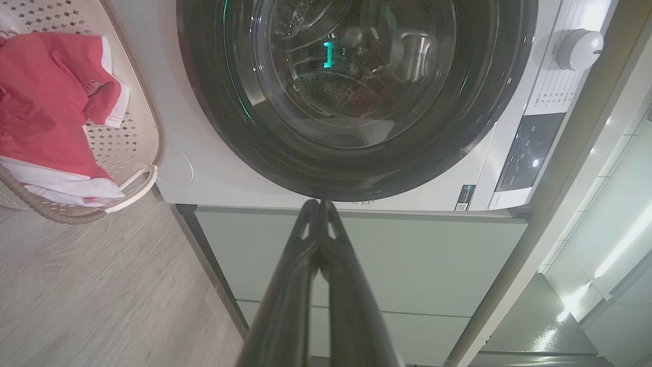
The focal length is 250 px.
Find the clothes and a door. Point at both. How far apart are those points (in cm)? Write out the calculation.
Clothes: pixel (51, 102), depth ≈ 28.5 cm
Door: pixel (504, 102), depth ≈ 35.6 cm
Gap across the image ≈ 59.6 cm
Depth gap = 35.6 - 28.5 = 7.1 cm
Total distance = √(gap across the image² + depth gap²) = √(59.6² + 7.1²) = 60.0 cm
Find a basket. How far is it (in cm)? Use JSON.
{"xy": [148, 148], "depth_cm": 44.2}
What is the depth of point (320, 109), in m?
0.470
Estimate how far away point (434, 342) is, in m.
0.914
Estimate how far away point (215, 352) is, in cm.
90.9
